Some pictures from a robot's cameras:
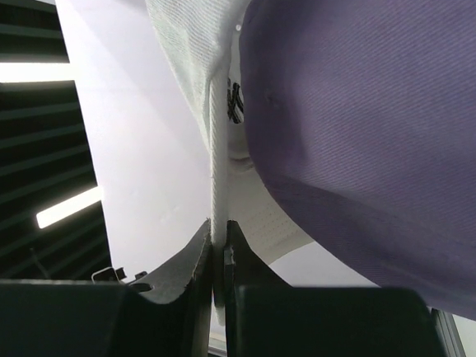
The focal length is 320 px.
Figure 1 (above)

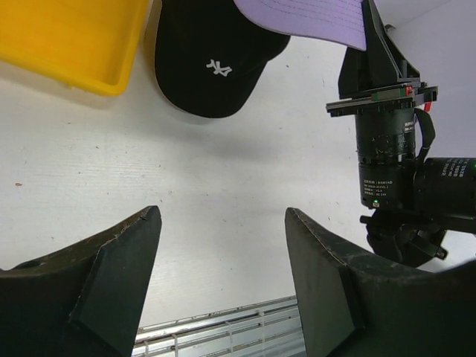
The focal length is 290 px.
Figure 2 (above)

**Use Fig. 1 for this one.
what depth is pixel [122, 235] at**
I'd estimate 1.021 m.

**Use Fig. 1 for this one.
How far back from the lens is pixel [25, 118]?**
Close to 1.919 m.

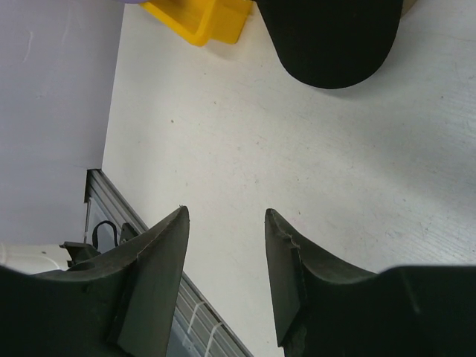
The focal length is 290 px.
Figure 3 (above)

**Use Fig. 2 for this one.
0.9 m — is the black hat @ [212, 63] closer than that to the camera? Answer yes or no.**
Yes.

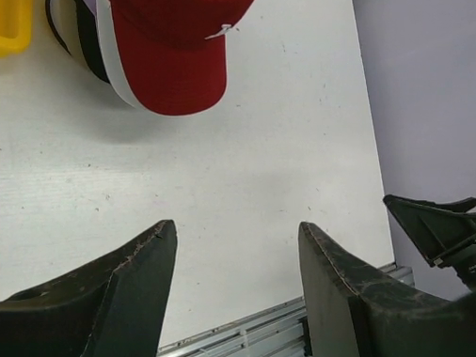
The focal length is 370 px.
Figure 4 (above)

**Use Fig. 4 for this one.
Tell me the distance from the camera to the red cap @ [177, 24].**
That's 0.352 m.

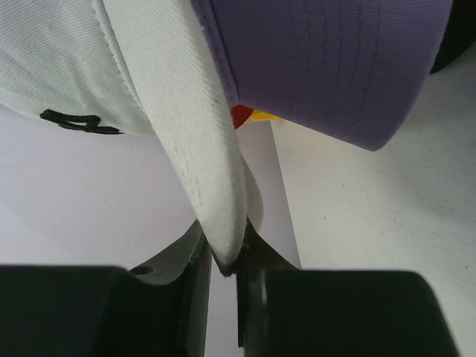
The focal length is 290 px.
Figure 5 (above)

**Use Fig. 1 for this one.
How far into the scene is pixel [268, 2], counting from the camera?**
It's about 0.095 m away.

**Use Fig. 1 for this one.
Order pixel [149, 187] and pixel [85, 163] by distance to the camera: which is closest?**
Pixel [149, 187] is the nearer one.

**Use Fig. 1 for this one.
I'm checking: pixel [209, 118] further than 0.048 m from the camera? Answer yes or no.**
Yes.

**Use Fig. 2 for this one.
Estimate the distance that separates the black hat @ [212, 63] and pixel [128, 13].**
I get 0.174 m.

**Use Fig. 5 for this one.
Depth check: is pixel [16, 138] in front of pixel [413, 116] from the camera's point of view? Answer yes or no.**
No.

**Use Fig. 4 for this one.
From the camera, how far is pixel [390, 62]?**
It's 0.892 m away.

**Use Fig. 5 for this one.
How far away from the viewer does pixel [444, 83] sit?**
0.152 m, roughly.

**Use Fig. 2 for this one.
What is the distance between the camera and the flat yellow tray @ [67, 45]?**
Its depth is about 0.406 m.

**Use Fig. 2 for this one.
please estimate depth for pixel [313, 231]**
The depth is 0.106 m.

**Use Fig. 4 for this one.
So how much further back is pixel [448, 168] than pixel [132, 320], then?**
About 0.702 m further away.

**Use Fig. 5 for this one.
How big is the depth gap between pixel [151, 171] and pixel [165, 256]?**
Something like 0.618 m.

